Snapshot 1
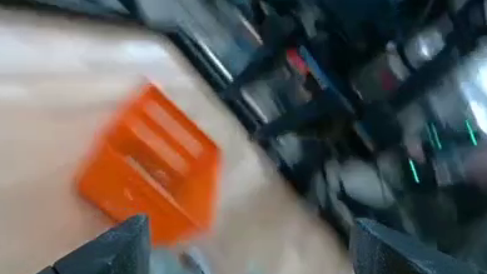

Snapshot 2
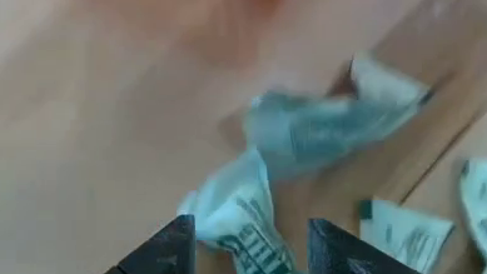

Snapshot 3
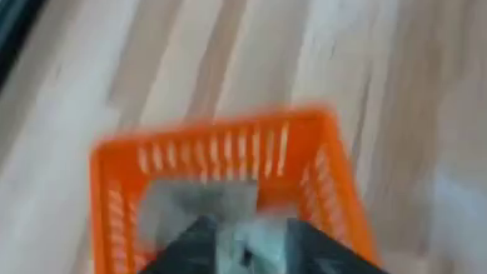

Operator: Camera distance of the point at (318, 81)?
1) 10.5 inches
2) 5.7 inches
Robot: 1) 10.5 inches
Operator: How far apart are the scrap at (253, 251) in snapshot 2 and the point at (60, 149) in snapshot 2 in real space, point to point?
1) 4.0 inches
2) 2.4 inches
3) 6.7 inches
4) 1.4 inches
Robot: 2) 2.4 inches
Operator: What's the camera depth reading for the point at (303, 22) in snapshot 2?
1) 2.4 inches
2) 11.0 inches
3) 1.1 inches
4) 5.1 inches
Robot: 4) 5.1 inches
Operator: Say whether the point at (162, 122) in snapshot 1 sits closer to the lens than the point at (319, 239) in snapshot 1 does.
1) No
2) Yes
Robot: 2) Yes
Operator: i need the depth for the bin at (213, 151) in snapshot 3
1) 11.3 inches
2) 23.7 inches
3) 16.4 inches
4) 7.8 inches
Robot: 4) 7.8 inches
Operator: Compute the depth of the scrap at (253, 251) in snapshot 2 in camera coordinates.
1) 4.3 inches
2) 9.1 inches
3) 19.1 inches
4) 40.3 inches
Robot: 1) 4.3 inches
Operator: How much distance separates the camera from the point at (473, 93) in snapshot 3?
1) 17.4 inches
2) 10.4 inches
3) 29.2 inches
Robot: 2) 10.4 inches
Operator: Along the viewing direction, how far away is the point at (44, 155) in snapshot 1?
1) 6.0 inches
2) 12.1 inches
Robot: 2) 12.1 inches
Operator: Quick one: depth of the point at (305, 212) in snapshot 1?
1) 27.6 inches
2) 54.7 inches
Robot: 1) 27.6 inches
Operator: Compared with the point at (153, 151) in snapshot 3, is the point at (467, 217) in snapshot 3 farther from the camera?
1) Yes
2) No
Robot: 1) Yes
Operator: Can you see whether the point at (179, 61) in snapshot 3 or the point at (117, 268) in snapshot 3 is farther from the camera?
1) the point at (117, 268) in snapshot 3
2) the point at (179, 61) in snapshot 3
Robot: 2) the point at (179, 61) in snapshot 3
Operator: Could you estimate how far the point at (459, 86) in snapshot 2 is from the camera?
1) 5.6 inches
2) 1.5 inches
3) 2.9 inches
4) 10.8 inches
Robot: 1) 5.6 inches
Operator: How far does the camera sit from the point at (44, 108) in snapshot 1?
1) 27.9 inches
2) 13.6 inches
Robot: 2) 13.6 inches
